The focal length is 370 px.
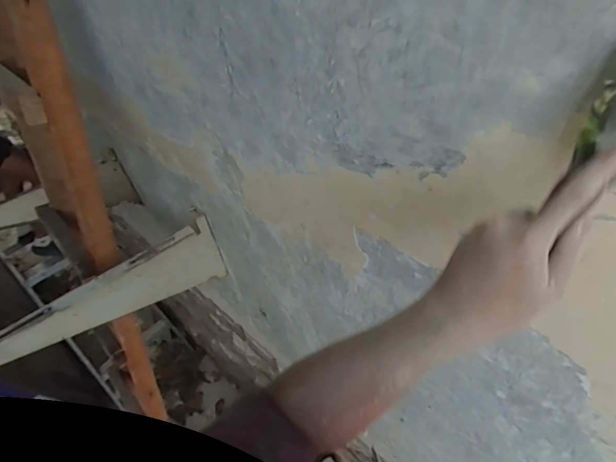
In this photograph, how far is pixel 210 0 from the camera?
1.649ft

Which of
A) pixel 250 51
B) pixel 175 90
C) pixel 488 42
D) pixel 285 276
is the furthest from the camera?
pixel 285 276

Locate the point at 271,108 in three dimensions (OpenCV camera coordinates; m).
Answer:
(-0.049, -0.170, 0.527)

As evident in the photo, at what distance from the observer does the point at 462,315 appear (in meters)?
0.257

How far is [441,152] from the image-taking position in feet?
1.168

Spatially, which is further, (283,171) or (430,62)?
(283,171)

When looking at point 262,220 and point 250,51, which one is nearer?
point 250,51

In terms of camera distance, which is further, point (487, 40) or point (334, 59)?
point (334, 59)

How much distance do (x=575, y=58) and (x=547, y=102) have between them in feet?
0.109

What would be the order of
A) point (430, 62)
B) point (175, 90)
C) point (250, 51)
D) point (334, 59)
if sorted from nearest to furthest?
point (430, 62) < point (334, 59) < point (250, 51) < point (175, 90)

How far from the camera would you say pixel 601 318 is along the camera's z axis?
319 mm

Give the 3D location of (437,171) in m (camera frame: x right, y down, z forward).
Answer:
(0.133, -0.061, 0.371)

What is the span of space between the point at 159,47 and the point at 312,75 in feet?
1.262

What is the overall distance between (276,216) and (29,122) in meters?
0.561

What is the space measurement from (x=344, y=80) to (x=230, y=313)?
3.796 feet

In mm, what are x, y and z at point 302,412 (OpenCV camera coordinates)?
(-4, 165, 342)

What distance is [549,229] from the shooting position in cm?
23.4

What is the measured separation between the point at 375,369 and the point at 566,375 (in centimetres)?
25.0

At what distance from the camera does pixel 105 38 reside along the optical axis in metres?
0.881

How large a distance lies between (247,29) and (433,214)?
1.081 feet

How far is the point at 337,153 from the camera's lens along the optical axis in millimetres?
476

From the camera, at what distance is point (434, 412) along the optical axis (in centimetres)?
67.8

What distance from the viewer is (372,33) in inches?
13.76
